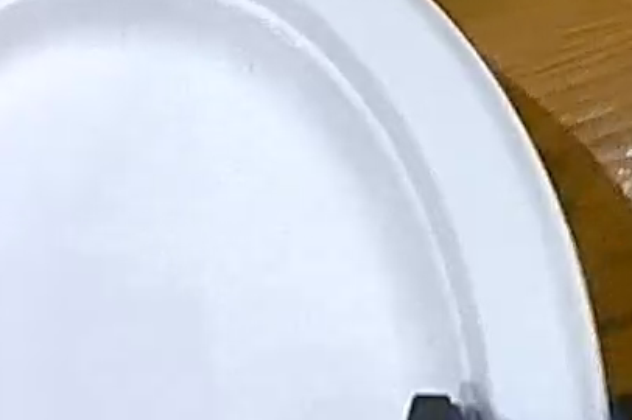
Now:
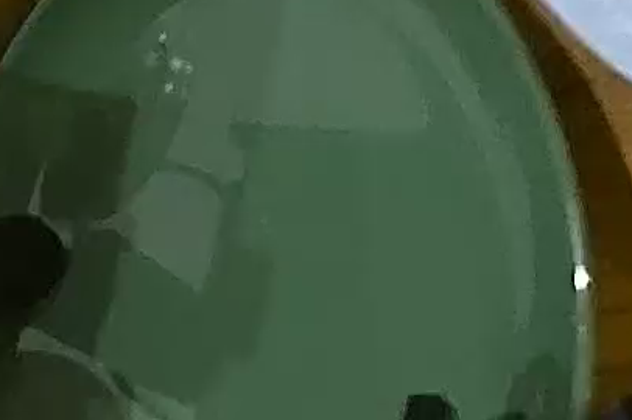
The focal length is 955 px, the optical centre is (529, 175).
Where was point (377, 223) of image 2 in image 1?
out of view
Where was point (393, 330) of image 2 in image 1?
out of view
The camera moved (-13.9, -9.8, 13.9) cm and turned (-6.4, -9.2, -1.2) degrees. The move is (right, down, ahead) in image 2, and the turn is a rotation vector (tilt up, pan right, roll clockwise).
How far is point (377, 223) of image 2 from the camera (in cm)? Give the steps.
Match in image 1: out of view, so can't triangulate
Depth by eye: about 15.7 cm
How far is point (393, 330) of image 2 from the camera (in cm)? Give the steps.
Match in image 1: out of view, so can't triangulate
Depth by eye: about 15.2 cm
